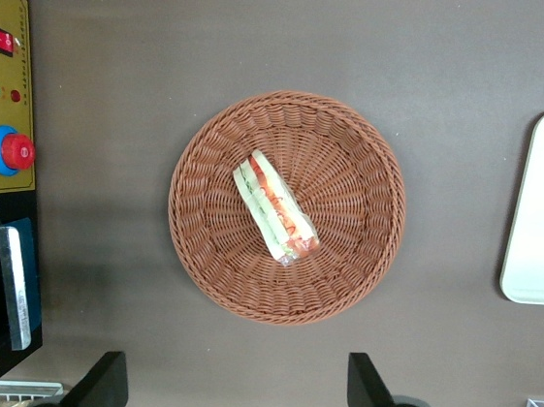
Question: To reach the triangular white-bread sandwich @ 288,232 in this image, which way should the basket @ 337,165 go vertically?
(A) down
(B) up
Answer: (A) down

Question: Tell me: right or left, which direction moves the gripper away from the basket @ 337,165?
(A) left
(B) right
Answer: (A) left

Question: Hey, can you tell whether the gripper is left or right of the triangular white-bread sandwich in this picture?
(A) left
(B) right
Answer: (A) left

